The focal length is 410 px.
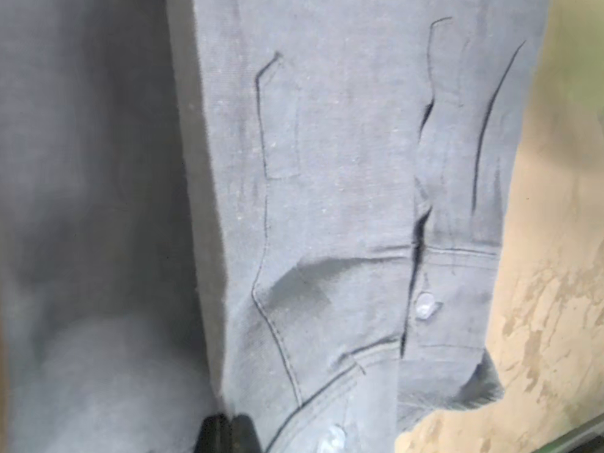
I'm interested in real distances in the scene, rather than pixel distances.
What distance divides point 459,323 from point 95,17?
7.71 inches

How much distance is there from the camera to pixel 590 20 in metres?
0.310

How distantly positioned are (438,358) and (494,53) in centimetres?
13.4

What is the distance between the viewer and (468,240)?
20.9cm

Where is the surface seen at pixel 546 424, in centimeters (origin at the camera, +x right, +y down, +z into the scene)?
(19.4, 15.0, 38.8)

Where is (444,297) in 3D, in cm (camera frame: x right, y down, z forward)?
(6.2, 2.9, 20.4)

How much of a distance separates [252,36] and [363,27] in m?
0.047

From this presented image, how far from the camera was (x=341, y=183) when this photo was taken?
0.454 ft

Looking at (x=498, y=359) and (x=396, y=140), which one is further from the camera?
(x=498, y=359)

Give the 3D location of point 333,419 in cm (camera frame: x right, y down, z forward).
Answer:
(0.9, 5.8, 14.1)

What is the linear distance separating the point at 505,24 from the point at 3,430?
24.8 centimetres

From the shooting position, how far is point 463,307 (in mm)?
214

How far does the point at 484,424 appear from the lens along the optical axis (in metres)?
0.314

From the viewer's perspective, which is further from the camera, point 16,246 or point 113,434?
point 113,434

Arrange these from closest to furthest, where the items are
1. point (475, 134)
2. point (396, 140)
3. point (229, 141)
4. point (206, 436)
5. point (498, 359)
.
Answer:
point (206, 436) → point (229, 141) → point (396, 140) → point (475, 134) → point (498, 359)

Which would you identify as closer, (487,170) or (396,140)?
(396,140)

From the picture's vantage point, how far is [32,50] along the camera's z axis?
93 millimetres

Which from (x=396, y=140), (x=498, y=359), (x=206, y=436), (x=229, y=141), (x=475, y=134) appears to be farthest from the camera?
(x=498, y=359)

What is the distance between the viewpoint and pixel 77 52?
98 mm

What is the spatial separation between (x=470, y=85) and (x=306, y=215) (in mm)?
115

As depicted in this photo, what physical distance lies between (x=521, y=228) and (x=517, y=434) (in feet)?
0.515

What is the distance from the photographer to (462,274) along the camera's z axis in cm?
20.9

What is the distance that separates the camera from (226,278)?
4.15 inches
